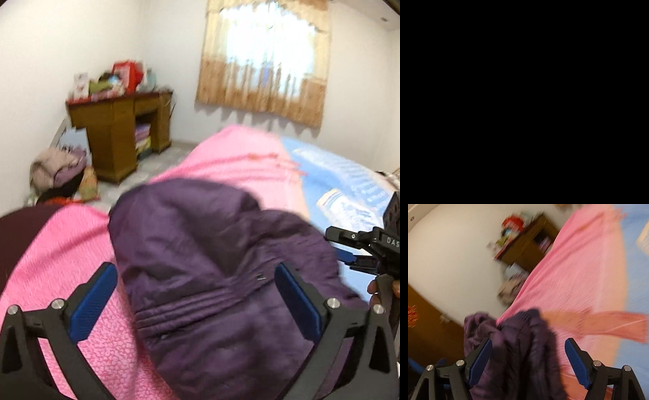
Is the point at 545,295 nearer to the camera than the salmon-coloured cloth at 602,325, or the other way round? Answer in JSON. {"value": "salmon-coloured cloth at 602,325"}
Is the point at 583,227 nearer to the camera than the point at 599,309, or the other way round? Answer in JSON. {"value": "point at 599,309"}
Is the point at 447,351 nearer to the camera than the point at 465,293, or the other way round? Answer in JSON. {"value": "point at 447,351"}
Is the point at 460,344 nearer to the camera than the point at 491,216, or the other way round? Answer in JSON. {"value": "point at 460,344"}
